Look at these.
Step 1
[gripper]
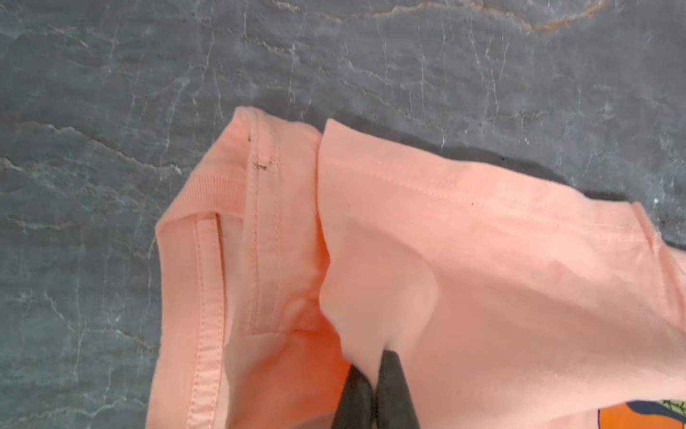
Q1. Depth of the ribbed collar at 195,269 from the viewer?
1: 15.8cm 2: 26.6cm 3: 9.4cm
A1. 1

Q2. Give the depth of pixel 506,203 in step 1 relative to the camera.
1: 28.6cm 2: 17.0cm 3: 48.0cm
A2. 2

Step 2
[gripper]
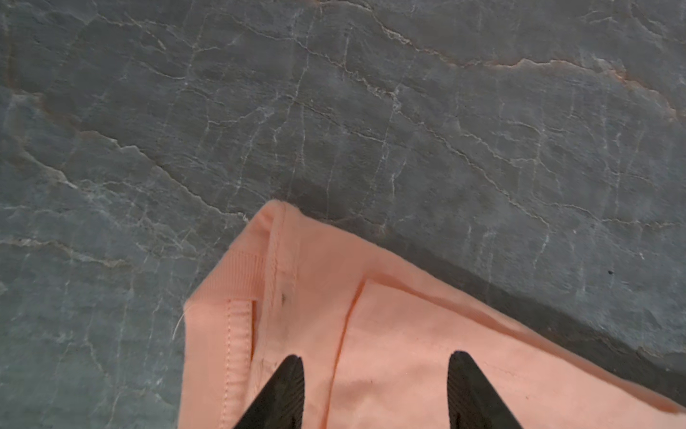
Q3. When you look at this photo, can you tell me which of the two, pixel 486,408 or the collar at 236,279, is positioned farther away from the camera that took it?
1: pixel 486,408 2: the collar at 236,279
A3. 2

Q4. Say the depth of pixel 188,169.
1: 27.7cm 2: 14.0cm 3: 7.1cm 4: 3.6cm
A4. 2

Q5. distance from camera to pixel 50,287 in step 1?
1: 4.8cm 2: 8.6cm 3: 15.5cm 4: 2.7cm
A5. 3

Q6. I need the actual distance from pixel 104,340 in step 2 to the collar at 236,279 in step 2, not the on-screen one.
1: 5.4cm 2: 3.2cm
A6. 1

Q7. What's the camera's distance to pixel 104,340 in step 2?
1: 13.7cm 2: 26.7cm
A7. 1

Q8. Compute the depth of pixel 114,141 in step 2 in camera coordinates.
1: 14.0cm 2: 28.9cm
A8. 1

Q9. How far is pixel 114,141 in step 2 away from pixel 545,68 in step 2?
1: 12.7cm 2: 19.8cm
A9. 2

